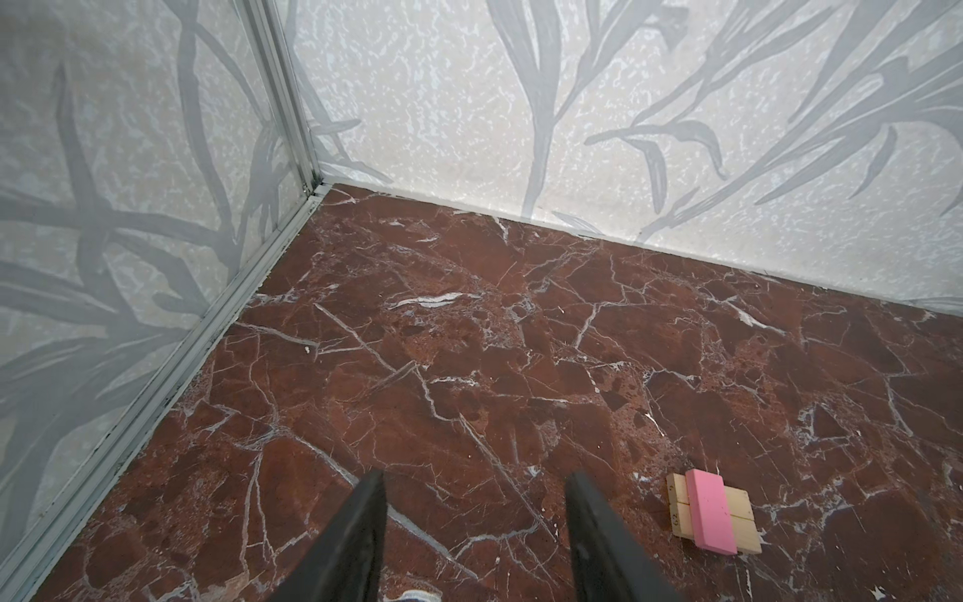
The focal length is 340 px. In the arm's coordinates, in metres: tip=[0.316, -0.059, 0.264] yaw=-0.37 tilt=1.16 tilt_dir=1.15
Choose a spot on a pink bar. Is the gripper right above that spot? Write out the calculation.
Pink bar: at (703, 483)
Spot straight below the gripper: (439, 568)
Error right in the picture ≈ 0.249 m
Error up in the picture ≈ 0.058 m
Picture right, in the arm's axes = (cos(yaw), sin(yaw)) = (cos(-0.37), sin(-0.37)) = (0.932, -0.362)
Picture up, in the arm's axes = (-sin(yaw), cos(yaw)) = (0.362, 0.932)
Move = error right × picture right + error up × picture up = 0.249 × (0.932, -0.362) + 0.058 × (0.362, 0.932) = (0.253, -0.036) m
Goal = tip + move = (0.316, -0.059) + (0.253, -0.036) = (0.569, -0.095) m
Length of the move = √(0.253² + (-0.036)²) = 0.256 m
Lined up (within 0.02 m)? 0.256 ≥ 0.02, so no
